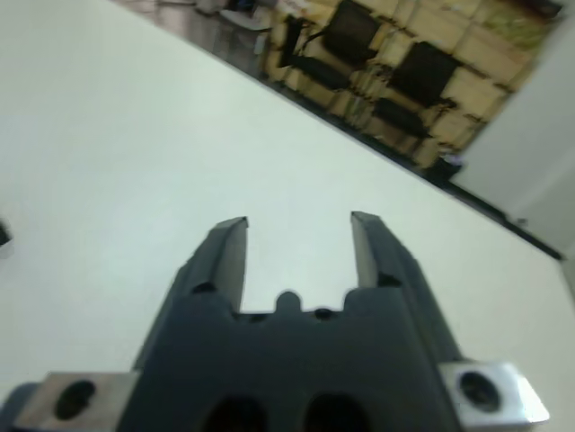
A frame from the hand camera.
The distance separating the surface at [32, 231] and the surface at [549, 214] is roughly 3.0 meters.
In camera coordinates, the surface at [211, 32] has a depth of 2.8 meters.
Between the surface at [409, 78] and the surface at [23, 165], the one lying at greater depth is the surface at [409, 78].
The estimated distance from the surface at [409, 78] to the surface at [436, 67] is 0.2 meters.
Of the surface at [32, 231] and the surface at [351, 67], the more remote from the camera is the surface at [351, 67].
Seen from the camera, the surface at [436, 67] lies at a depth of 2.0 meters.
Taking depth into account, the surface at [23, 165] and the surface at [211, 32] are 3.3 meters apart.
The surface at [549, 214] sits 2.2 meters from the camera.
